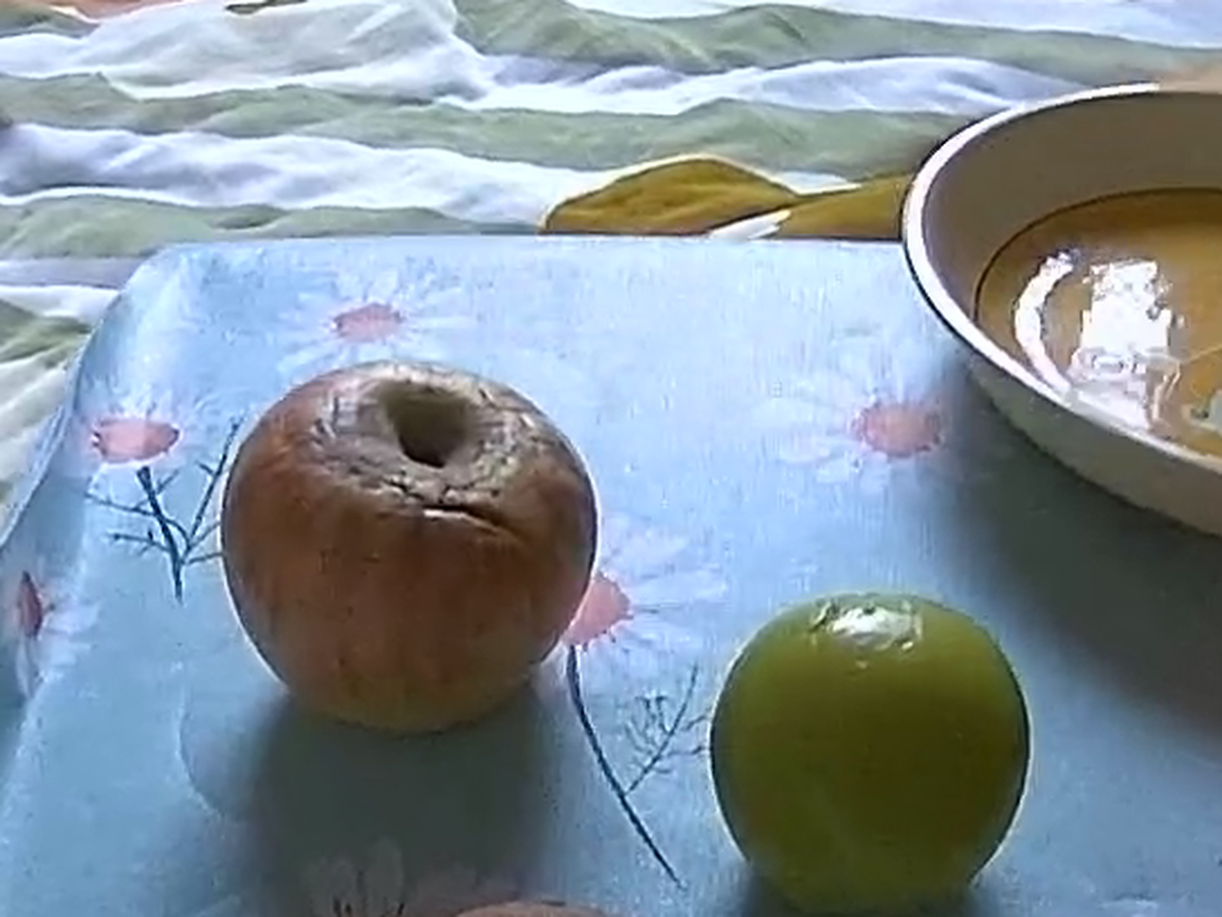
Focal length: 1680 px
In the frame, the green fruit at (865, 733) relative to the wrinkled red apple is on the right.
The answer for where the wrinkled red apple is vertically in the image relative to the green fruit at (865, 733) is up.
